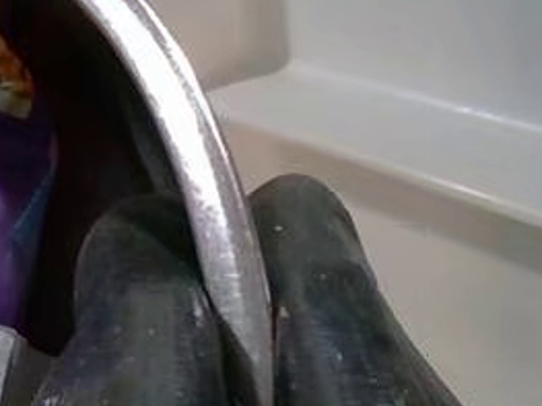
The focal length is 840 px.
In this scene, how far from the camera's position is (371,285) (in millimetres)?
76

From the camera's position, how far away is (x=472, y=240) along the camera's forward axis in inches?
19.81

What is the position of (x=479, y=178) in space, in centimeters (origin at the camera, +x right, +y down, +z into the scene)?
(10.2, -1.2, 43.3)

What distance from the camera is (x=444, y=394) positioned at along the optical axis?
67mm

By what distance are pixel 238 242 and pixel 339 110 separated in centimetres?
43.8

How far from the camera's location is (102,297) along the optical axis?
0.256ft

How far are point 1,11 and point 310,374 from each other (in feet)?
0.244

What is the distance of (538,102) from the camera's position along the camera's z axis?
1.444 feet

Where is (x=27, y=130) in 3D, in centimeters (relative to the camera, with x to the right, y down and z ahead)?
(-3.3, -1.0, 11.1)

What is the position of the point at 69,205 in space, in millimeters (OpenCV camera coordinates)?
(-29, 0, 118)

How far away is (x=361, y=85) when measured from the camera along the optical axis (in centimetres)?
52.3

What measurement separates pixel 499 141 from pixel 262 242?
0.384 m

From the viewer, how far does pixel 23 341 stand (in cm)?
10.1

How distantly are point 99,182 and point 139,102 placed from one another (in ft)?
0.048

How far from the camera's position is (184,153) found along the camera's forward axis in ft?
0.276

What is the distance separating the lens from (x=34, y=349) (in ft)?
0.334
